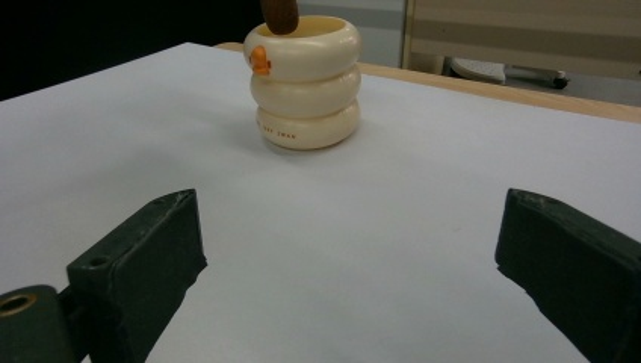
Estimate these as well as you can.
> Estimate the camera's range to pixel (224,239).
23 cm
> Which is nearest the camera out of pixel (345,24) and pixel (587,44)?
Pixel (345,24)
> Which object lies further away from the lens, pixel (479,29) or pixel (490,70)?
Pixel (490,70)
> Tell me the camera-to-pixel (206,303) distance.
19 cm
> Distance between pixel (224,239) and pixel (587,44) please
140 cm
